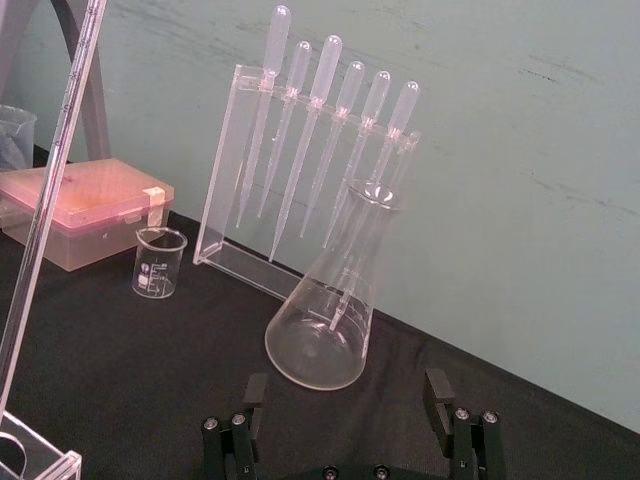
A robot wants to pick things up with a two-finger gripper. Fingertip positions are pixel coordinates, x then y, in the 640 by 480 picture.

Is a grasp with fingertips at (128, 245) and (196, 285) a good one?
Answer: Yes

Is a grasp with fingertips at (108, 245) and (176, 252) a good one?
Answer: No

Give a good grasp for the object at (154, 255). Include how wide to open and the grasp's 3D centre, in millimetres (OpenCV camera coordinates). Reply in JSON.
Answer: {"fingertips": [[118, 262], [193, 271]], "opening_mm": 61, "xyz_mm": [-143, 18, 336]}

